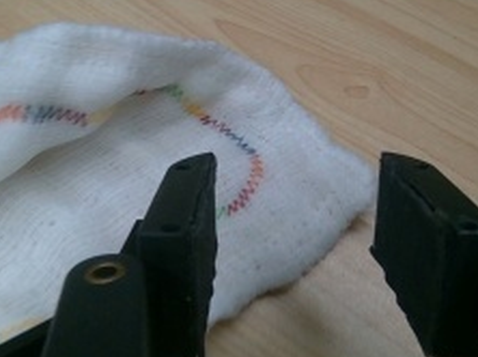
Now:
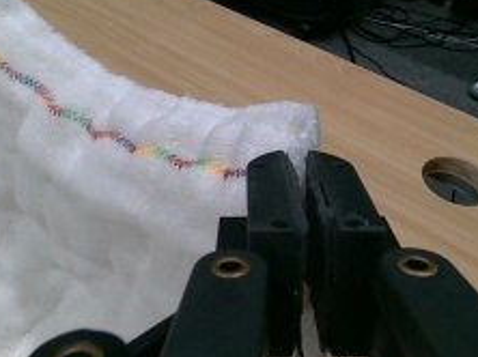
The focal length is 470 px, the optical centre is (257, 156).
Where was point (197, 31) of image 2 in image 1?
out of view
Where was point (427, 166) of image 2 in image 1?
out of view
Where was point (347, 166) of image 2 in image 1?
on the gripper
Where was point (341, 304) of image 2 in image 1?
on the gripper
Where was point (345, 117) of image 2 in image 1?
out of view
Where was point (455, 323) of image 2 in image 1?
on the gripper
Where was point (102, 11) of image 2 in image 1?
out of view
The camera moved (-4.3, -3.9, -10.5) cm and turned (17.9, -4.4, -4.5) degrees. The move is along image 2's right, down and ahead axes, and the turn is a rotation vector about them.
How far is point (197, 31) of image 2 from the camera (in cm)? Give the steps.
Same point in image 1: out of view, so can't triangulate
Depth: about 47.8 cm
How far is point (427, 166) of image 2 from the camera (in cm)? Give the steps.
Same point in image 1: out of view, so can't triangulate
Depth: about 35.5 cm
